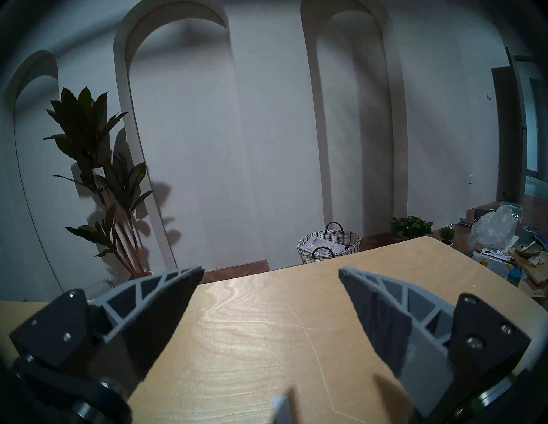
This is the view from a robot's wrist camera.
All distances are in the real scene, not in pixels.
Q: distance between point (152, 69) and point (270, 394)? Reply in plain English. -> It comes to 6ft.
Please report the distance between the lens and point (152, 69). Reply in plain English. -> 4ft, roughly.
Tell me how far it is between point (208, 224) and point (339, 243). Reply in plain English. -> 3ft or so.
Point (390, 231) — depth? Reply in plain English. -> That's 7ft.
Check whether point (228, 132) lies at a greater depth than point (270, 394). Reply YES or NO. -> YES
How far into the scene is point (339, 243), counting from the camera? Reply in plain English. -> About 5ft from the camera.
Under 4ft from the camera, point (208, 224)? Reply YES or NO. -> NO
